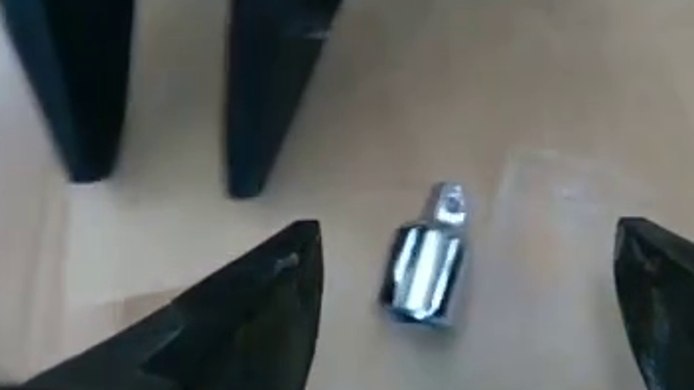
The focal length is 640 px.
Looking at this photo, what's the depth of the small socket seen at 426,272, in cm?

12.1 cm, roughly.

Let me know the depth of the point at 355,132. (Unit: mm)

Estimated at 141 mm.

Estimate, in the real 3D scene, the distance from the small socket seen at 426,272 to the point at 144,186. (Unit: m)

Around 0.067 m, point to point.

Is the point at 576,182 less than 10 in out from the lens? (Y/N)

Y.

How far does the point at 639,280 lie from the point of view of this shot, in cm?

About 9.7 cm.

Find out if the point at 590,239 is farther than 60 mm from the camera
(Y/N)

Y.

